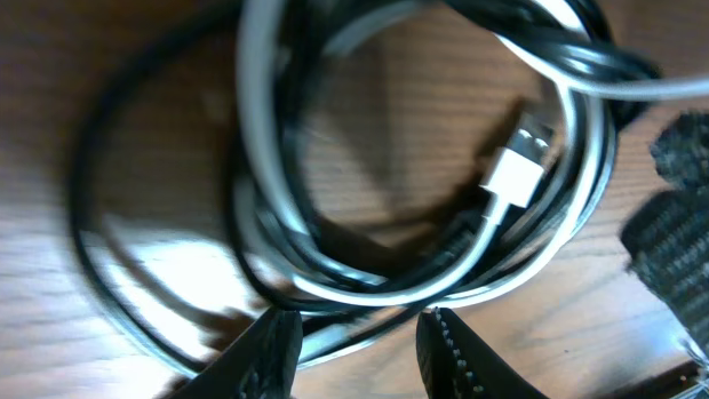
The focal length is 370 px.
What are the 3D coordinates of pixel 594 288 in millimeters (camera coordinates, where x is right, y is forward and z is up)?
(137, 208, -51)

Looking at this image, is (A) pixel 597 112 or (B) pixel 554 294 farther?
(B) pixel 554 294

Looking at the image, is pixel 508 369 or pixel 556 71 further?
pixel 556 71

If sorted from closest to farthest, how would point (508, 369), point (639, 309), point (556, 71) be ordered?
point (508, 369)
point (556, 71)
point (639, 309)

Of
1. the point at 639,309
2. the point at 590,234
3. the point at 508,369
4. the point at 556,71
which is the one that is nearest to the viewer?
the point at 508,369

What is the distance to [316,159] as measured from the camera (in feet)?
0.321

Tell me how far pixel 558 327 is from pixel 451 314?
0.558 ft

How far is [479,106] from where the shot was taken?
10.9cm

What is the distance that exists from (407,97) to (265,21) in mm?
41

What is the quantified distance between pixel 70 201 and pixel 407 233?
0.301ft

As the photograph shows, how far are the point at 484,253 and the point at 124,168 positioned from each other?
0.102 metres

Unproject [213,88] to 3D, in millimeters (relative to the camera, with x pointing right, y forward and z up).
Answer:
(-30, 80, 24)

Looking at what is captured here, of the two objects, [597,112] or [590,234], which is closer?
[597,112]

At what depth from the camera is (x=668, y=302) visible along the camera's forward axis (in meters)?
0.073

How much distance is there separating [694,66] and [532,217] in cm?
9.7

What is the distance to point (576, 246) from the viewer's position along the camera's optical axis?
6.91 inches

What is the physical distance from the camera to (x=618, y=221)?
0.586ft

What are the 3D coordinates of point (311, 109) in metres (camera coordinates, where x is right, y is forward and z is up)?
(-0.010, 0.090, 0.022)

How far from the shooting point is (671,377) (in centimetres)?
40.7

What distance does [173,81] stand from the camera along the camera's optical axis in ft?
0.249

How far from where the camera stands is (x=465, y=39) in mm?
96

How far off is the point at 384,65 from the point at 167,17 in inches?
1.89

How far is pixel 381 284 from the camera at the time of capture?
0.118m
